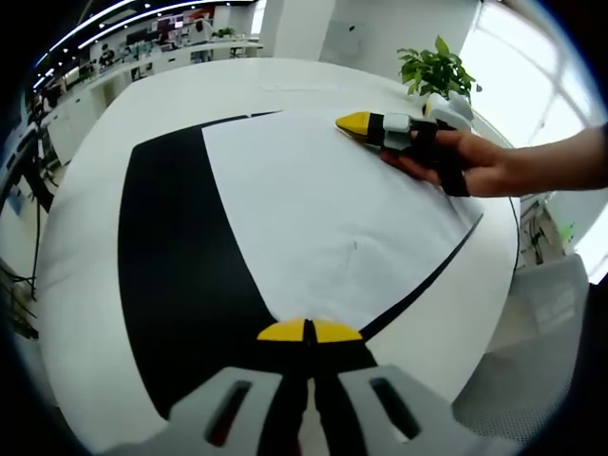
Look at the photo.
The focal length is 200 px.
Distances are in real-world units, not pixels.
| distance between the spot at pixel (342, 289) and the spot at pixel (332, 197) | 89 mm |
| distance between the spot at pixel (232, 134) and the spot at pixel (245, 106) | 107 mm |
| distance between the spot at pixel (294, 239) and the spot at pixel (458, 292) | 181 mm |
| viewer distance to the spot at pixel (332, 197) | 188 mm |
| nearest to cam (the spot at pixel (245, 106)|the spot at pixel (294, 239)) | The spot at pixel (294, 239) |
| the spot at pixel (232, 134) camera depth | 228 mm |
